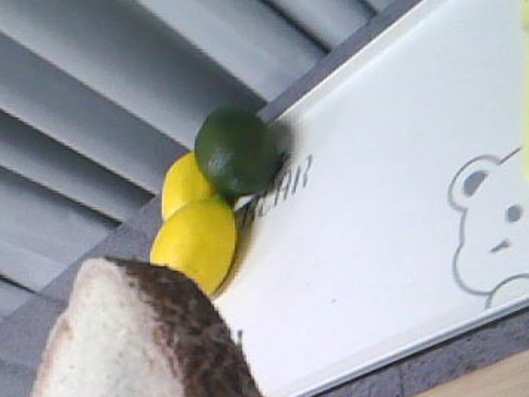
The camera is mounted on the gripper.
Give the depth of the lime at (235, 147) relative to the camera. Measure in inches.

About 22.1 inches from the camera.

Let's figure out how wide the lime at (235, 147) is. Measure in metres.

Somewhere near 0.072 metres.

